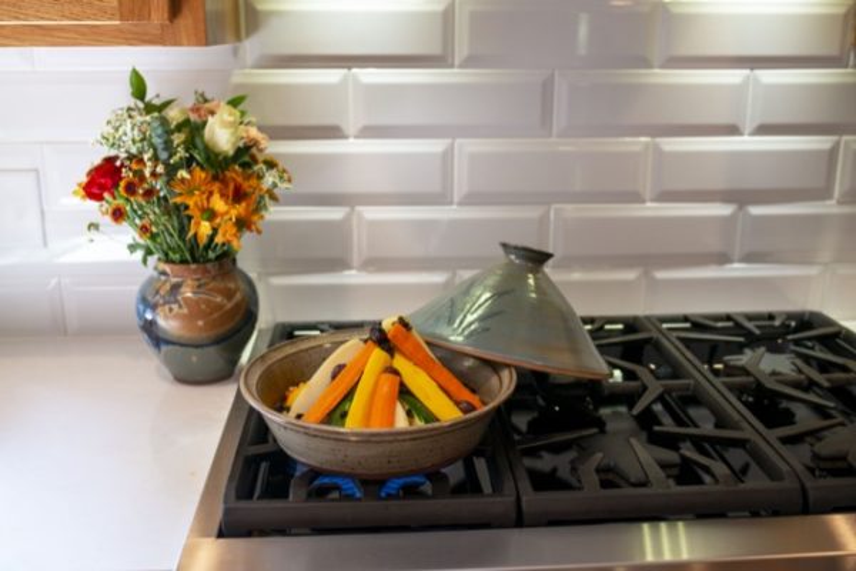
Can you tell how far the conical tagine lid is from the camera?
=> ~1.6 m
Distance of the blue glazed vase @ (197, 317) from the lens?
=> ~1.7 m
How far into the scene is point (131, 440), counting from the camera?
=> ~1.6 m
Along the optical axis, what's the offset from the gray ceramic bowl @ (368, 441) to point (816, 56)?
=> ~0.5 m
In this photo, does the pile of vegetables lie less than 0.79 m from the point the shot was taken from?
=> no
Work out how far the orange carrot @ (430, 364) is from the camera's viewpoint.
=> ~1.5 m
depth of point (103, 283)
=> ~1.9 m
